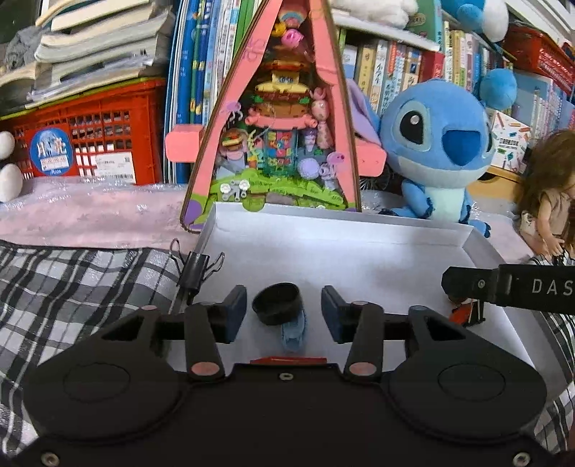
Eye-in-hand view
(1) Quick sanity check: the point at (x=243, y=356) more than 30 centimeters out from the camera? (Y/N)
Solution: N.
(2) Find the real distance, not the image one, between the point at (x=169, y=121) and the point at (x=453, y=185). (in cm)
Solution: 34.0 centimeters.
(3) ok so the point at (x=420, y=327) and the point at (x=453, y=185), which one is further away from the camera in this shot
Solution: The point at (x=453, y=185).
